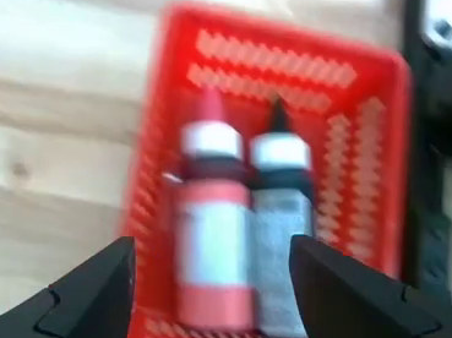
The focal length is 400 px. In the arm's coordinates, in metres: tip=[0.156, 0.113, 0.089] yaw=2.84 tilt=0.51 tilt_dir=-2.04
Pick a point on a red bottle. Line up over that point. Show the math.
Red bottle: at (210, 222)
Going straight down, the gripper lands at: (195, 253)
Offset right in the image ≈ 0.007 m
Offset up in the image ≈ 0.015 m
Image right, in the arm's axes = (cos(yaw), sin(yaw)) = (cos(2.84), sin(2.84)) = (-0.955, 0.297)
Image up, in the arm's axes = (-sin(yaw), cos(yaw)) = (-0.297, -0.955)
Move = offset right · image right + offset up · image up = 0.007 · (-0.955, 0.297) + 0.015 · (-0.297, -0.955) = (-0.011, -0.012) m
Goal = tip + move = (0.156, 0.113) + (-0.011, -0.012) = (0.145, 0.101) m
Length of the move = √((-0.011)² + (-0.012)²) = 0.016 m
Lined up to begin with (within 0.02 m)? 0.016 < 0.02, so yes
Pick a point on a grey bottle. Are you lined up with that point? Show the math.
Grey bottle: at (281, 222)
Going straight down, the gripper lands at: (195, 253)
Offset right in the image ≈ 0.041 m
Offset up in the image ≈ 0.015 m
Image right, in the arm's axes = (cos(yaw), sin(yaw)) = (cos(2.84), sin(2.84)) = (-0.955, 0.297)
Image up, in the arm's axes = (-sin(yaw), cos(yaw)) = (-0.297, -0.955)
Move = offset right · image right + offset up · image up = 0.041 · (-0.955, 0.297) + 0.015 · (-0.297, -0.955) = (-0.044, -0.002) m
Goal = tip + move = (0.156, 0.113) + (-0.044, -0.002) = (0.112, 0.111) m
Length of the move = √((-0.044)² + (-0.002)²) = 0.044 m
Lined up (within 0.02 m)? 0.044 ≥ 0.02, so no
